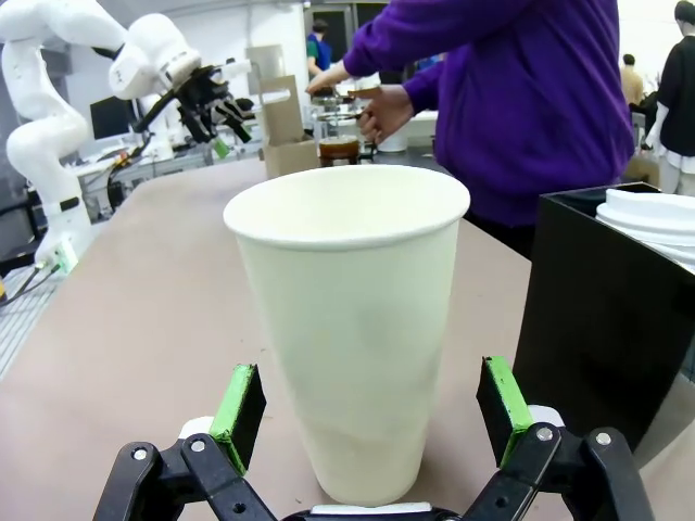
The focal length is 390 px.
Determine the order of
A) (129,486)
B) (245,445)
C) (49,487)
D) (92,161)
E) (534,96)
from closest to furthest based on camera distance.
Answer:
(129,486) < (245,445) < (49,487) < (534,96) < (92,161)

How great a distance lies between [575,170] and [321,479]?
0.491 meters

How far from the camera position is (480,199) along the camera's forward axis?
592 mm

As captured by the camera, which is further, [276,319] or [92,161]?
[92,161]

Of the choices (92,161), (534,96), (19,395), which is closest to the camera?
(19,395)

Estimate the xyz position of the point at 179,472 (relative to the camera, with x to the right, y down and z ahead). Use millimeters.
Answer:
(-43, 52, 87)

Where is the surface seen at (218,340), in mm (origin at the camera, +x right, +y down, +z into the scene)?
(-115, 63, 341)

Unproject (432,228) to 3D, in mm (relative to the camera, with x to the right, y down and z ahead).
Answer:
(24, -12, 111)

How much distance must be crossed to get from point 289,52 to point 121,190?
4798 millimetres

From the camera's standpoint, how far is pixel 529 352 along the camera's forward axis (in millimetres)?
230

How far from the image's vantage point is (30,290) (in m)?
0.691

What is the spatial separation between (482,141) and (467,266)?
224mm

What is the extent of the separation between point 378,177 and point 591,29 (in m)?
0.505

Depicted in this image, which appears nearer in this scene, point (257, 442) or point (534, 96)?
point (257, 442)

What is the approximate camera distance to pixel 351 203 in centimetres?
17.1

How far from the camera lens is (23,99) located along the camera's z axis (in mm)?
648

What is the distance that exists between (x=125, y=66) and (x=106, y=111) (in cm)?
278.5

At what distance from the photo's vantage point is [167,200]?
804 mm

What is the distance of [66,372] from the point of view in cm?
30.3

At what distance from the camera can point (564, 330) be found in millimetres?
196

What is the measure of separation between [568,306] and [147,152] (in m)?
2.508

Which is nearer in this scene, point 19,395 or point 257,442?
point 257,442

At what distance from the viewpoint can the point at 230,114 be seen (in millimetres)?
721
